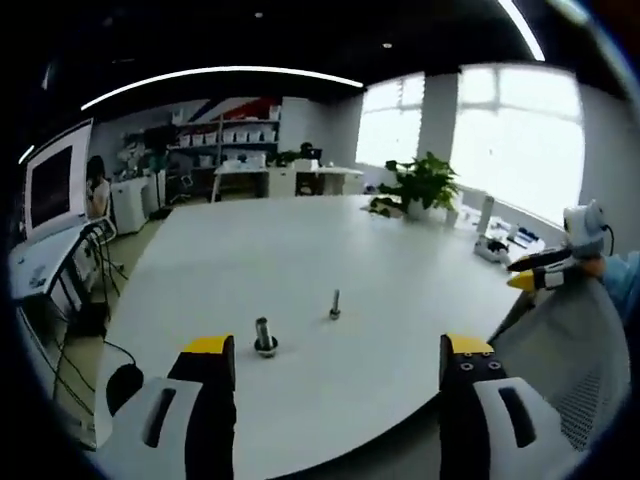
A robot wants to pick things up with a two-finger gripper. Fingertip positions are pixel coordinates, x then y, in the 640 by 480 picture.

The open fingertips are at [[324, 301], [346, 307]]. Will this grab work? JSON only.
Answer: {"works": true}

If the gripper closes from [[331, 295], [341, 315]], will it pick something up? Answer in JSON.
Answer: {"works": true}

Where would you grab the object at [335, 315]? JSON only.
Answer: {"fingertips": [[324, 299], [346, 311]]}

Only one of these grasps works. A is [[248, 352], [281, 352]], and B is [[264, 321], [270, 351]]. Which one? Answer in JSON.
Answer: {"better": "B", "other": "misses"}

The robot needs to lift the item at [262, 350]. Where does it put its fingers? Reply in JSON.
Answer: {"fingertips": [[253, 337], [274, 335]]}

